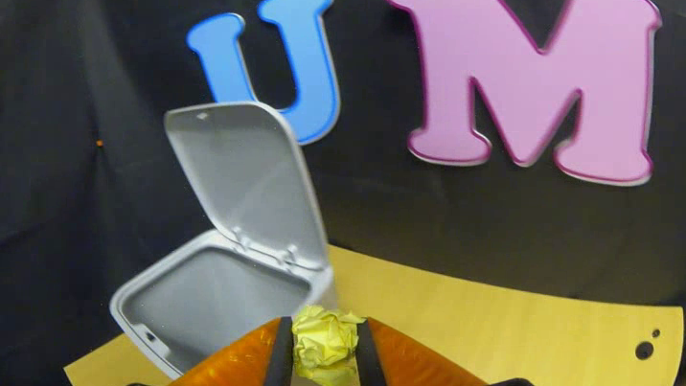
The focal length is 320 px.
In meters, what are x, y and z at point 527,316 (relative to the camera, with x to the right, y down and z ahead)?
(0.386, 0.282, 0.499)

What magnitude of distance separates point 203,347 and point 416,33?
0.627 m

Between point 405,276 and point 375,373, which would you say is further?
point 405,276

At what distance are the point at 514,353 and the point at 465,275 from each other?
0.232 meters

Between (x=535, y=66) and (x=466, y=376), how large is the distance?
402 mm

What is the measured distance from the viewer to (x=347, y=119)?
1.653ft

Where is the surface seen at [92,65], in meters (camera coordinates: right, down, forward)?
(-0.689, -0.414, 0.571)

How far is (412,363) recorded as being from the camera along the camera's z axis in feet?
0.309

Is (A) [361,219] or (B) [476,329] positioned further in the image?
(A) [361,219]

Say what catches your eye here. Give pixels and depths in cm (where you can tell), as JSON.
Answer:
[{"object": "crumpled paper", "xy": [324, 337], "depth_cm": 12.4}, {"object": "bin", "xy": [152, 334]}, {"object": "lid", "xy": [247, 176], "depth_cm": 29.5}]

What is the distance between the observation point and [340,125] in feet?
1.698

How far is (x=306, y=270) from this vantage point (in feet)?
1.061

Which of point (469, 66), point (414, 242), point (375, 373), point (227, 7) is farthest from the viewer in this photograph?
point (414, 242)

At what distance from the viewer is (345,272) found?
702mm

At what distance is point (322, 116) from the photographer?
0.518m

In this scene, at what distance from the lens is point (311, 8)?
0.394m

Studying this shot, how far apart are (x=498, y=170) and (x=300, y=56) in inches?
14.83

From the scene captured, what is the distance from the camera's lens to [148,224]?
76.7 centimetres
